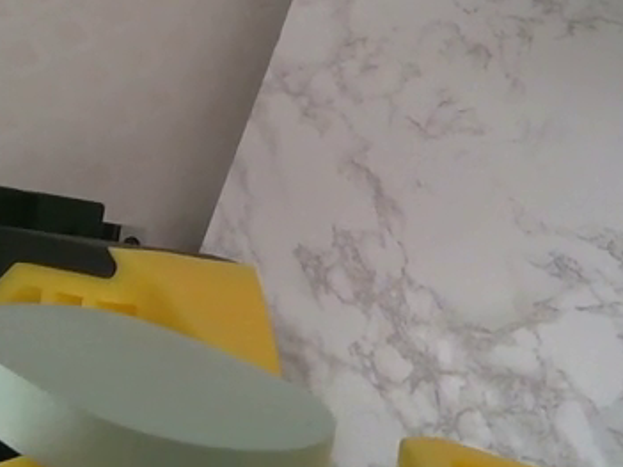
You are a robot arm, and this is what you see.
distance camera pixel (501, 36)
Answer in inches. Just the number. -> 18.9
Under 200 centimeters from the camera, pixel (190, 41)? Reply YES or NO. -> YES
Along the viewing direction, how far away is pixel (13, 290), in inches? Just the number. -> 5.3
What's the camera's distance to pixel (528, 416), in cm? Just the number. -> 41.6
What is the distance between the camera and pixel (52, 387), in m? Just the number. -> 0.076
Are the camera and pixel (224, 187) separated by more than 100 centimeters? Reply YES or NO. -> NO
